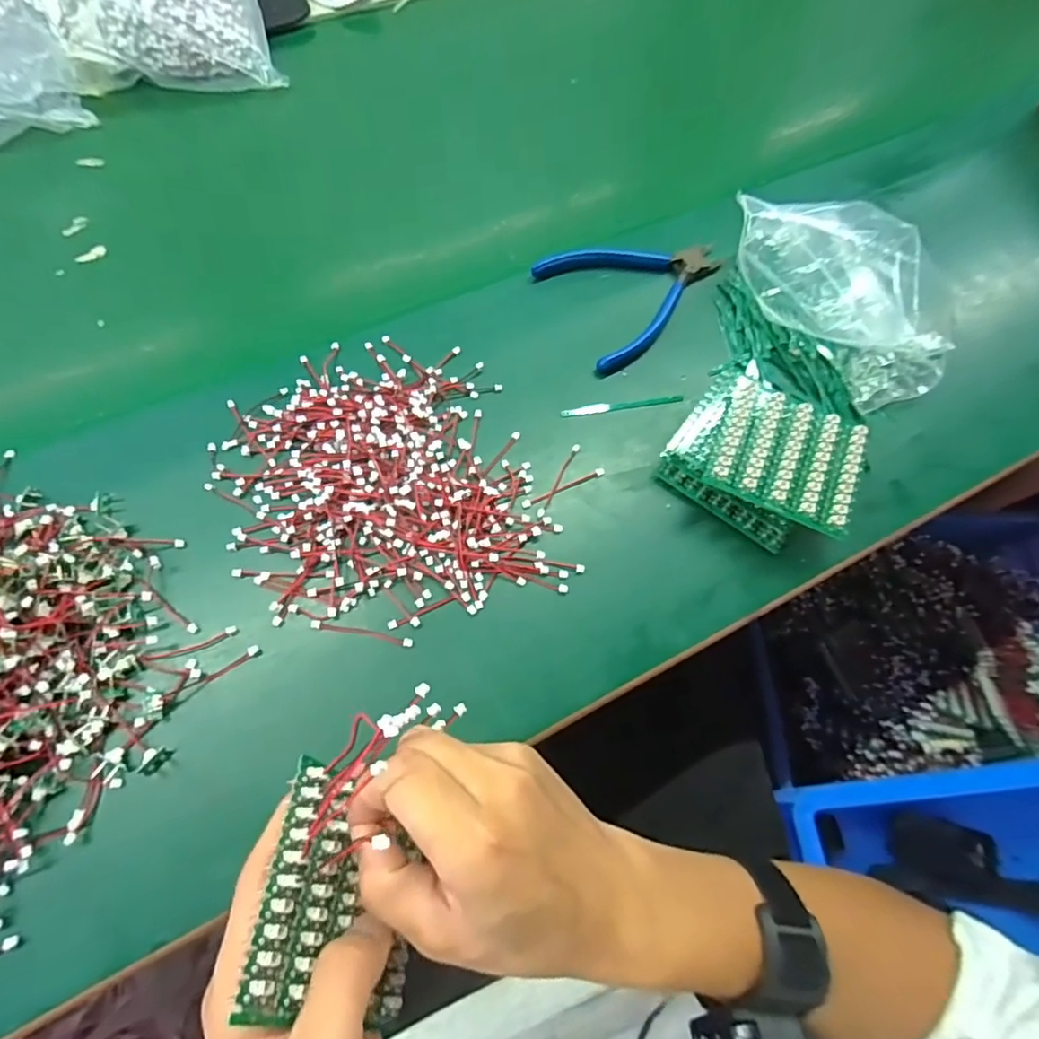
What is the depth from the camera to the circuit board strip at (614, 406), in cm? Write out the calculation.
Edges: (560, 414), (683, 397)
True size across the line of sight ≈ 8.4 cm
Size in pixels = √((683 − 560)² + (414 − 397)²) = 124 px
Focal length ≈ 580 px
Distance from the camera = focal length × true size ÷ size in pixels = 580 × 8.4 ÷ 124 = 39.3 cm
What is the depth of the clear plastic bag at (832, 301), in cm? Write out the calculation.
Edges: (862, 200), (862, 413)
True size across the line of sight ≈ 14.9 cm
Size in pixels = 413 − 200 = 213 px
Distance from the camera = focal length × true size ÷ size in pixels = 580 × 14.9 ÷ 213 = 40.6 cm
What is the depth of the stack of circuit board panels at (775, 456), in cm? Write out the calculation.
Edges: (682, 423), (846, 529)
True size across the line of sight ≈ 12.4 cm
Size in pixels = √((846 − 682)² + (529 − 423)²) = 195 px
Distance from the camera = focal length × true size ÷ size in pixels = 580 × 12.4 ÷ 195 = 36.9 cm
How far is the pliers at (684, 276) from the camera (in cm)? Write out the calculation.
Edges: (531, 269), (719, 269)
True size across the line of sight ≈ 13.9 cm
Size in pixels = 719 − 531 = 188 px
Distance from the camera = focal length × true size ÷ size in pixels = 580 × 13.9 ÷ 188 = 42.9 cm
